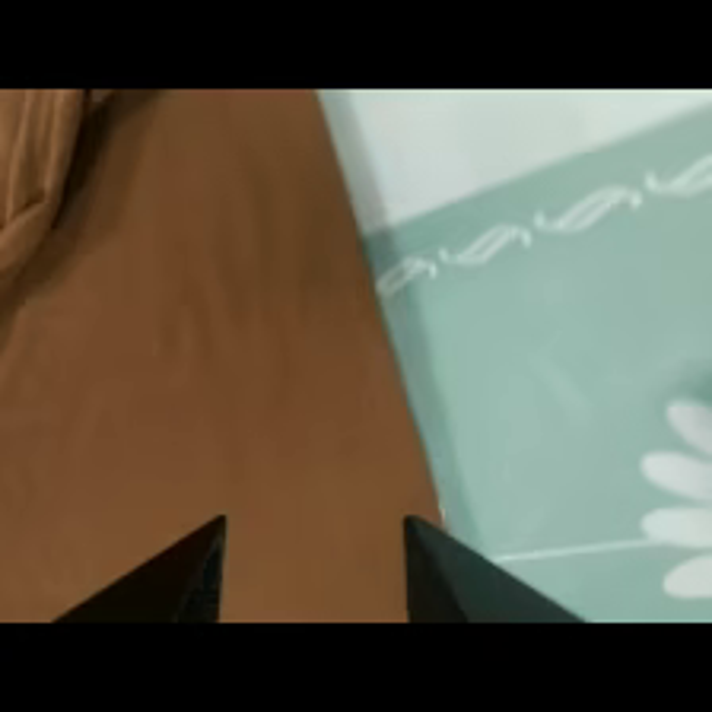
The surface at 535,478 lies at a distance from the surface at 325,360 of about 3.7 in.
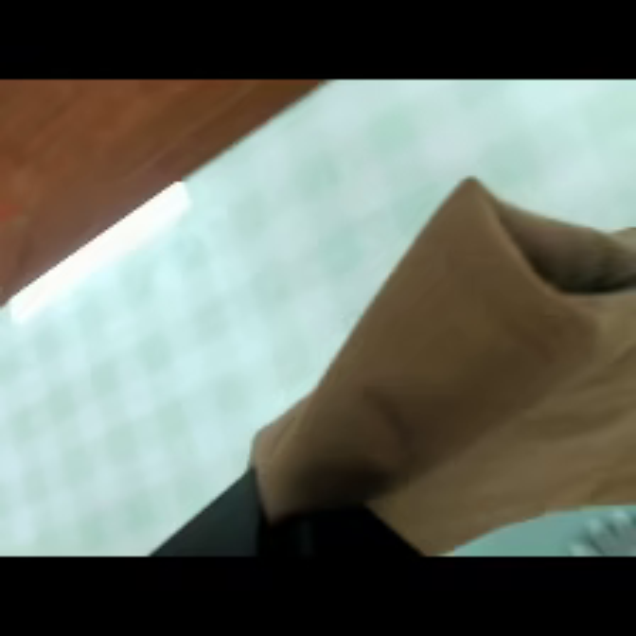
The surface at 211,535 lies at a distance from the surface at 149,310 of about 23.5 in.
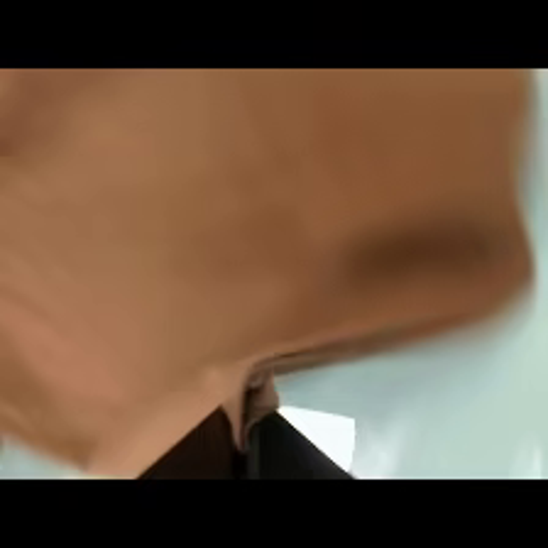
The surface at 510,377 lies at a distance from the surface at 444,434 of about 1.6 in.
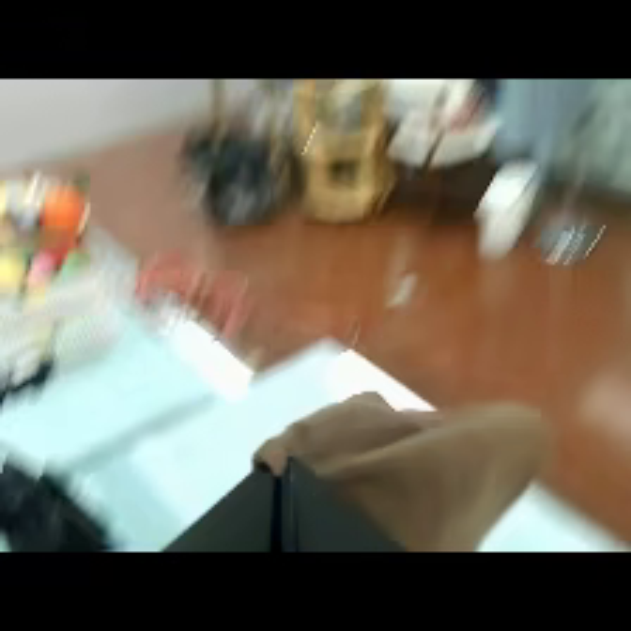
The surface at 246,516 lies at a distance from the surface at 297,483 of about 1.0 in.
